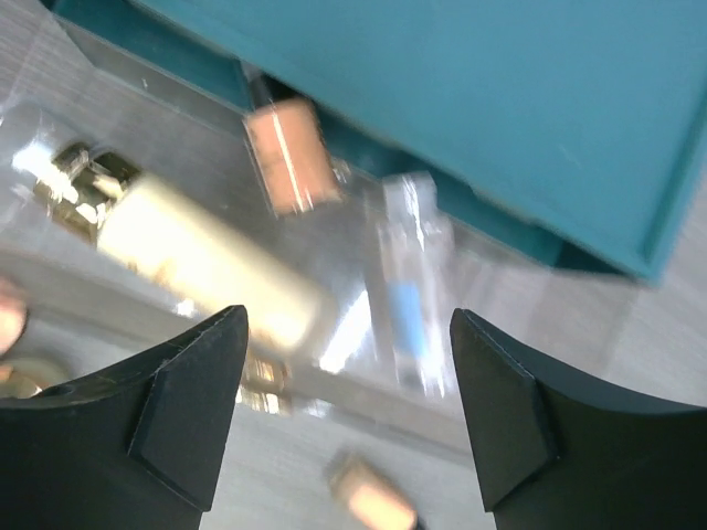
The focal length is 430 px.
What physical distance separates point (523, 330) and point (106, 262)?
34.3 centimetres

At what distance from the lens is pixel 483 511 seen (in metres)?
0.396

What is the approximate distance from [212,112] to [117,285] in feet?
0.450

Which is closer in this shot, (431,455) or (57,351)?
(57,351)

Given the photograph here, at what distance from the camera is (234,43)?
0.516 ft

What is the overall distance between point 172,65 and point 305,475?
30.3cm

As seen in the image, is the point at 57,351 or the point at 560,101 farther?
the point at 57,351

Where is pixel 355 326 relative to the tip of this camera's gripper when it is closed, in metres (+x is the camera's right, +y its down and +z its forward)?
(0.003, 0.031, 0.198)

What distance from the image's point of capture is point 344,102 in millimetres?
171

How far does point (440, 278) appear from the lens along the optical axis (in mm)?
231

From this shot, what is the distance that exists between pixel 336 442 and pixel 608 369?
0.278 meters

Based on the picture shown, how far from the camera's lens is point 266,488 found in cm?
33.7

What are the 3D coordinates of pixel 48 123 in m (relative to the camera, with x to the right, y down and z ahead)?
(-0.133, -0.061, 0.185)

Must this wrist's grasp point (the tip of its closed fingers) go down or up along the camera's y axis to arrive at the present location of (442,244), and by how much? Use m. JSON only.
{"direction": "up", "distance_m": 0.029}

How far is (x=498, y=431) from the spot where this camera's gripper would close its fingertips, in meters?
0.065

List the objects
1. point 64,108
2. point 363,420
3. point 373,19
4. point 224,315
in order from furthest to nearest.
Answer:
1. point 363,420
2. point 64,108
3. point 373,19
4. point 224,315

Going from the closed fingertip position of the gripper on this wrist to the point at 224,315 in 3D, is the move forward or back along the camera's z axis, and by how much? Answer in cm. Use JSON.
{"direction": "back", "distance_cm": 1.9}

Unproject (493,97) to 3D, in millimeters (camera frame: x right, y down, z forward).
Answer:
(61, -74, 191)

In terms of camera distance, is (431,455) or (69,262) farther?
(431,455)

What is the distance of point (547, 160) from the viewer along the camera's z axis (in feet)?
0.659

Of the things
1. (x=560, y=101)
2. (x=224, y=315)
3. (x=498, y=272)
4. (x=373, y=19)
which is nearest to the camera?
(x=224, y=315)

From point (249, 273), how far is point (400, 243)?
0.254 ft

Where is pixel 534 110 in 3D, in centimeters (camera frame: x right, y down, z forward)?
(8.2, -7.1, 19.7)

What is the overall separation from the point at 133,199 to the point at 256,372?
0.096 m

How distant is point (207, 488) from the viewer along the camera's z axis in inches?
4.38

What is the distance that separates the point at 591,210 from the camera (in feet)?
0.690

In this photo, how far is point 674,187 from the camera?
0.224 m
